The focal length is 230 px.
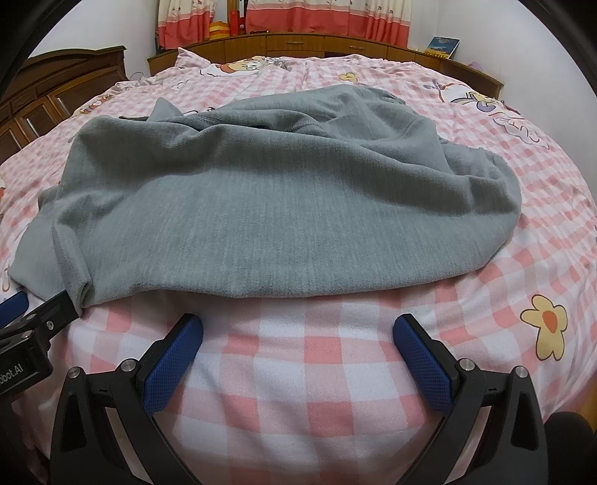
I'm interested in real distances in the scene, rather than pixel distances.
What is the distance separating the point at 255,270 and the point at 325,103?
22.6 cm

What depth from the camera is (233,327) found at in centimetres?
9.7

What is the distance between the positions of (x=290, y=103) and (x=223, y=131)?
12.0cm

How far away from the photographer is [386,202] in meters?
0.14

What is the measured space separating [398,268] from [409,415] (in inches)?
2.80

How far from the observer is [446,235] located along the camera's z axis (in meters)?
0.12

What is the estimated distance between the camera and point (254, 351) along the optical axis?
0.09m

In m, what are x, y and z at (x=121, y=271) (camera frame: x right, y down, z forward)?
(-0.091, 0.011, 0.092)

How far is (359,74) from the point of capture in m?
0.42

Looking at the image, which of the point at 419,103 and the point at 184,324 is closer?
the point at 184,324

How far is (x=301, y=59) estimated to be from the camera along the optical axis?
48.6cm

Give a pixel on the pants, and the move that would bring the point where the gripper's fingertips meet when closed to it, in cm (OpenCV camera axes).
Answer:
(284, 208), offset (-0.9, -6.0, -0.3)

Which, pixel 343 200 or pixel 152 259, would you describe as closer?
pixel 152 259

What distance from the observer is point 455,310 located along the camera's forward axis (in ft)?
0.33

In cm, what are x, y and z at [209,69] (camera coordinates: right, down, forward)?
(-28.3, -56.9, 51.4)

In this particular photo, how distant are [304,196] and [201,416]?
0.12 m

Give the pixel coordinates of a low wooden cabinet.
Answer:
(335,42)

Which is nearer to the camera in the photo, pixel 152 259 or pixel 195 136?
pixel 152 259

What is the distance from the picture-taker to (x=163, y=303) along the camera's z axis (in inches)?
3.96
